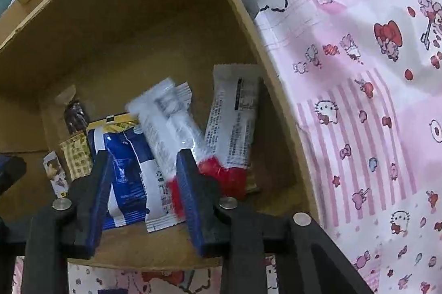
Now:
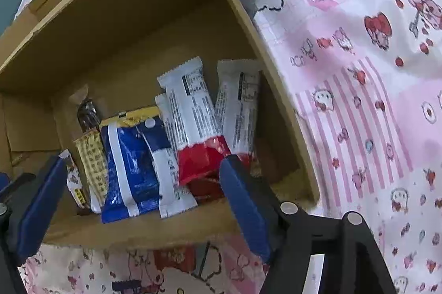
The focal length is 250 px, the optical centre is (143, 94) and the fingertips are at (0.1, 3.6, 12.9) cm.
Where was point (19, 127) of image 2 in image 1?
[4, 126]
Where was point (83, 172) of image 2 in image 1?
[69, 176]
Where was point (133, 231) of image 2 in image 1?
[119, 241]
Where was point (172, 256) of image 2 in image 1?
[160, 268]
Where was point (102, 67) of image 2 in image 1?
[90, 66]
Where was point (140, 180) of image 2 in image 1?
[127, 191]
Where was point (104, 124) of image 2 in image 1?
[90, 128]
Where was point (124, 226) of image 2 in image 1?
[110, 235]
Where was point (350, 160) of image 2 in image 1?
[352, 178]
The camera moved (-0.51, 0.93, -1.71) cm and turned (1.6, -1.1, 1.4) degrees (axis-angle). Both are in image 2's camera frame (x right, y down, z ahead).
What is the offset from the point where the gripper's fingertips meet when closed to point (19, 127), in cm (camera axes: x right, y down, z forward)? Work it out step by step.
Match in image 1: (4, 126)
Lens distortion: too large to triangulate
Depth by eye: about 28.5 cm
Right of the camera: about -15.5 cm
Down from the camera: about 4.1 cm
From the fingertips = (right, down, depth) - fingertips = (-15.5, 4.1, 28.5) - (0.1, 3.6, 12.9) = (-15.6, 0.5, 15.6) cm
Is that point where the fingertips would close? no
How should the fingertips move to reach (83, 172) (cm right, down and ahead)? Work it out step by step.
Match in image 1: (69, 176)
Lens distortion: too large to triangulate
Depth by eye: about 29.4 cm
Right of the camera: about -7.4 cm
Down from the camera: about 9.7 cm
From the fingertips = (right, down, depth) - fingertips = (-7.4, 9.7, 29.4) - (0.1, 3.6, 12.9) = (-7.5, 6.1, 16.5) cm
Is that point where the fingertips would close? no
